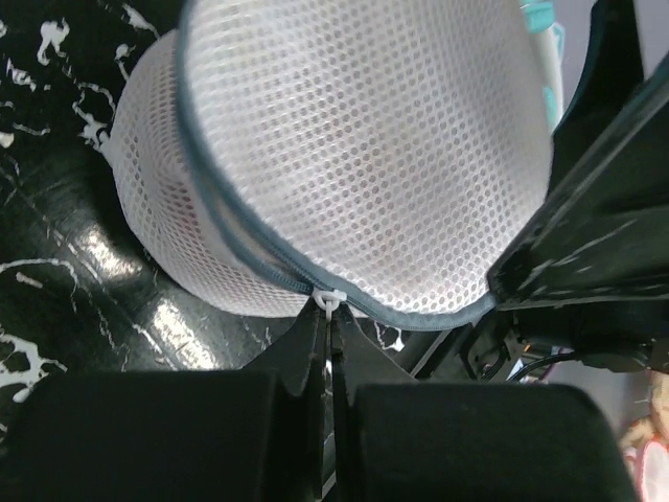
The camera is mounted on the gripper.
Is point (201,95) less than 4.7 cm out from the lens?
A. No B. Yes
A
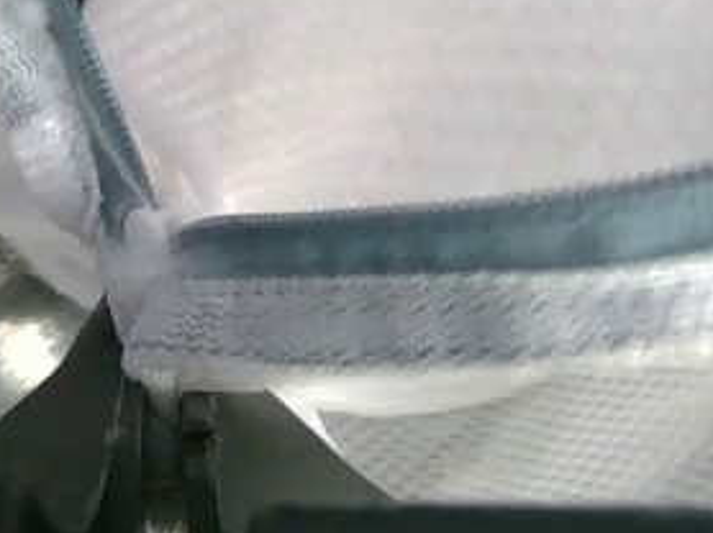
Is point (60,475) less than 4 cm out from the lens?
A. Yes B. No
B
